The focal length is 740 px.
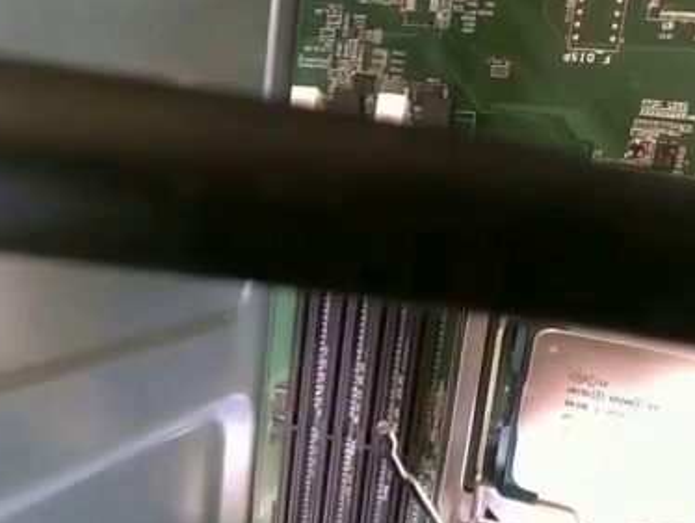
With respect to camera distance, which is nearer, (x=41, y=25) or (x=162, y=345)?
(x=41, y=25)

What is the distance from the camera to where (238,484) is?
198 millimetres

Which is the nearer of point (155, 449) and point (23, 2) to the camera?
point (23, 2)

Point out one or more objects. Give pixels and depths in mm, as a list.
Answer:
- green circuit board (655, 64): 152 mm
- cpu cover (484, 415): 169 mm

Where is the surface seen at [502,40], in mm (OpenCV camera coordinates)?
(34, -48, 164)

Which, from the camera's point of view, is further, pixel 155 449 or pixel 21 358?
pixel 155 449

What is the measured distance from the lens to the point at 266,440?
0.640 ft

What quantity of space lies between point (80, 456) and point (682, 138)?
13.6cm

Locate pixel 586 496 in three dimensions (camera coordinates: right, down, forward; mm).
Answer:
(53, 52, 157)

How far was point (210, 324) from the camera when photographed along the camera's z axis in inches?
6.79

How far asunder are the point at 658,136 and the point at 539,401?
6.1 cm

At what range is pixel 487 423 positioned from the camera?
16.9 centimetres

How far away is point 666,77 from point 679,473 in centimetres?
8.2

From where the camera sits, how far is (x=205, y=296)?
0.554 ft

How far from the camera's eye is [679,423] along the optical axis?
5.85 inches

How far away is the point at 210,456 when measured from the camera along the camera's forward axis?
0.619 feet

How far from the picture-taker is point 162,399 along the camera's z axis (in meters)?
0.159

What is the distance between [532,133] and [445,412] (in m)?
0.067
